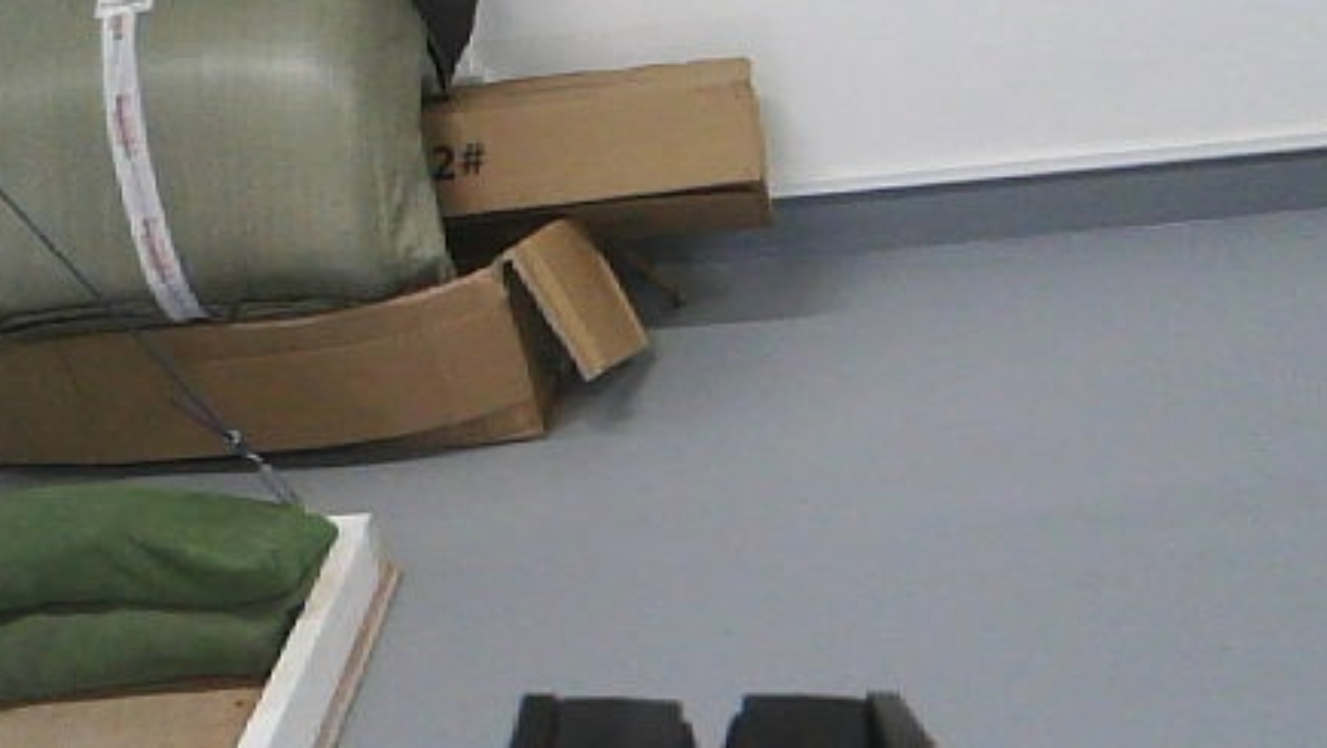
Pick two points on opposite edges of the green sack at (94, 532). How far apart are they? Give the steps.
True size ≈ 13.6 cm
Edges: (93, 483), (97, 605)
Size in pixels = √((97 - 93)² + (605 - 483)²) = 122 px
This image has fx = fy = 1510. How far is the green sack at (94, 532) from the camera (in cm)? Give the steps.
Distance from the camera = focal length · true size / size in pixels = 1510 · 13.6 / 122 = 168.3 cm
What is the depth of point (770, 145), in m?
2.430
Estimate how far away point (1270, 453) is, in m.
1.826
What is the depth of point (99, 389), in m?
2.018
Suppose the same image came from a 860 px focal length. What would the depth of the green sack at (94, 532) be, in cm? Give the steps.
Distance from the camera = focal length · true size / size in pixels = 860 · 13.6 / 122 = 95.9 cm
